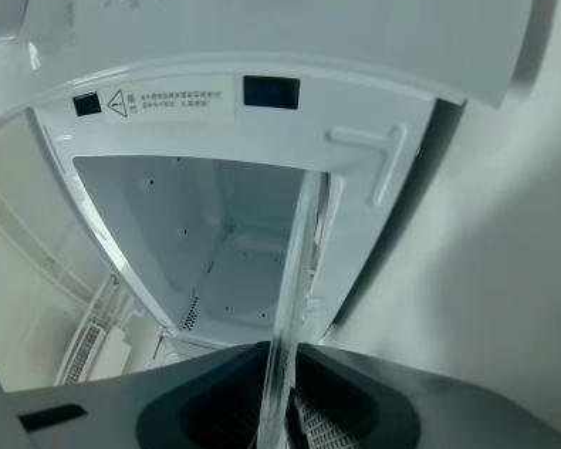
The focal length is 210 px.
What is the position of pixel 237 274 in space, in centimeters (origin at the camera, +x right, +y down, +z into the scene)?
(-8.1, 9.5, 39.4)

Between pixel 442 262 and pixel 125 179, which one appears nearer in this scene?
pixel 442 262

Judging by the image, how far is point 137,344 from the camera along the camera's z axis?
2.307 m

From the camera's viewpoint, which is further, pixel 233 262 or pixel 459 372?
pixel 233 262

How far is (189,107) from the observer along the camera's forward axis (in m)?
0.085

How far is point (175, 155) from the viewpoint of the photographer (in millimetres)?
102

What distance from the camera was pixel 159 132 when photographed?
9.4 centimetres

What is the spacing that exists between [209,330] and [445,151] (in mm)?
342

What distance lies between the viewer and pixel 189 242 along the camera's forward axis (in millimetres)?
337

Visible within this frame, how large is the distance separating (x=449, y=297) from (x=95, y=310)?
10.582 ft

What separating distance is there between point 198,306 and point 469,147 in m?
0.371

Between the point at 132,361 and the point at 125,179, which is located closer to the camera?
the point at 125,179

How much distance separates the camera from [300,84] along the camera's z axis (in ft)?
0.245

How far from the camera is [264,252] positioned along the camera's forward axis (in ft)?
1.460

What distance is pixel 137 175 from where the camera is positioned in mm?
190

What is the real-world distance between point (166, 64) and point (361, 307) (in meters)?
0.212

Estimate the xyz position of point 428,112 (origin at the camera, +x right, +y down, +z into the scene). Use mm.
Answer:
(59, -46, 72)

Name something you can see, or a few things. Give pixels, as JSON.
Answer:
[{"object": "plate", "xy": [290, 327]}]
